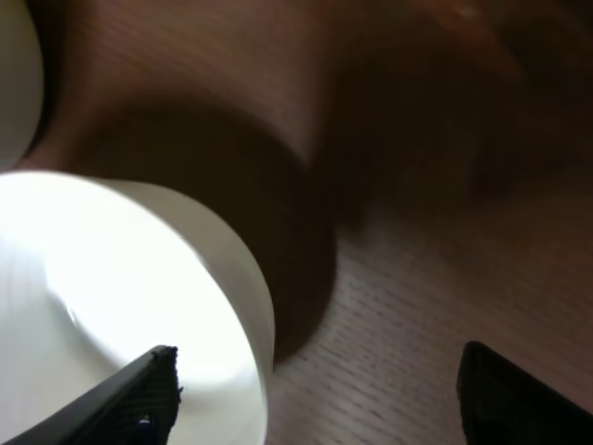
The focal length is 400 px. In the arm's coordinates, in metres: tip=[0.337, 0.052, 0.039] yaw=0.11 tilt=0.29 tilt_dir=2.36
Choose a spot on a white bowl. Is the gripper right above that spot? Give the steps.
White bowl: pixel (77, 271)
Going straight down, the gripper lands at: (333, 285)
Error right in the image ≈ -0.103 m
Error up in the image ≈ -0.002 m
Image right, in the arm's axes = (cos(yaw), sin(yaw)) = (cos(0.11), sin(0.11)) = (0.994, 0.110)
Image up, in the arm's axes = (-sin(yaw), cos(yaw)) = (-0.110, 0.994)
Move = error right × image right + error up × image up = -0.103 × (0.994, 0.110) + (-0.002) × (-0.110, 0.994) = (-0.102, -0.013) m
New position = tip + move = (0.337, 0.052) + (-0.102, -0.013) = (0.235, 0.039) m
Distance to move = √((-0.102)² + (-0.013)²) = 0.103 m
Lined up (within 0.02 m)? 0.103 ≥ 0.02, so no
